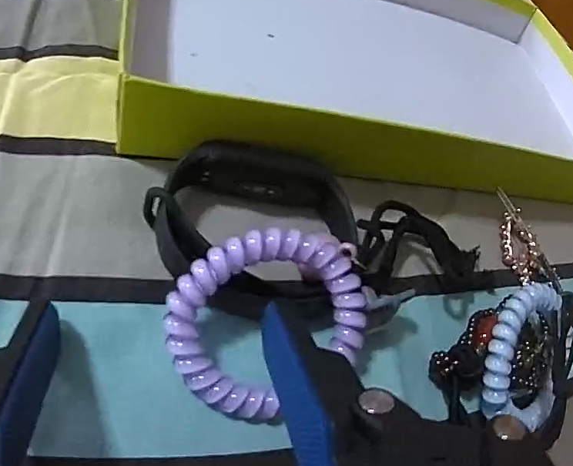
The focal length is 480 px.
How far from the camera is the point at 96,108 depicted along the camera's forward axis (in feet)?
0.52

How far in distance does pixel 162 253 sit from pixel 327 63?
0.416 feet

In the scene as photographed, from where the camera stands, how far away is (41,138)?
143 mm

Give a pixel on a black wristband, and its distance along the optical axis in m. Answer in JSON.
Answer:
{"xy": [242, 187], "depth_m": 0.157}

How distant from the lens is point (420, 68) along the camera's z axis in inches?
9.30

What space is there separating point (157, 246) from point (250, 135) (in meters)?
0.05

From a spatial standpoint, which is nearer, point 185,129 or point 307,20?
point 185,129

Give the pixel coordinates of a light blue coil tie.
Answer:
(505, 354)

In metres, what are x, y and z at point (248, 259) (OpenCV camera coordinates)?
(-0.010, 0.007, 0.124)

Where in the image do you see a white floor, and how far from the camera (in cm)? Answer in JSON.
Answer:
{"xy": [359, 58], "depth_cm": 22.1}

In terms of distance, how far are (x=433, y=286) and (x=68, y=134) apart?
0.462 feet

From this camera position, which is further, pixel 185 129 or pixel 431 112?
pixel 431 112

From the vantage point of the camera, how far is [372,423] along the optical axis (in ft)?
0.27

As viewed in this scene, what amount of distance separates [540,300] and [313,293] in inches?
3.26

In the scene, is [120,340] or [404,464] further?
[120,340]

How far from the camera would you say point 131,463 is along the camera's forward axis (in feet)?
0.34

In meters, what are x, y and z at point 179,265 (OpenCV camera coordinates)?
(-0.030, 0.009, 0.131)

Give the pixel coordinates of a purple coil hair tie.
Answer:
(242, 318)

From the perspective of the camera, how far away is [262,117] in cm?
14.8

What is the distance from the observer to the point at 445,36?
269 millimetres

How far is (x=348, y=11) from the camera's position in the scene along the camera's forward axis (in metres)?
0.25
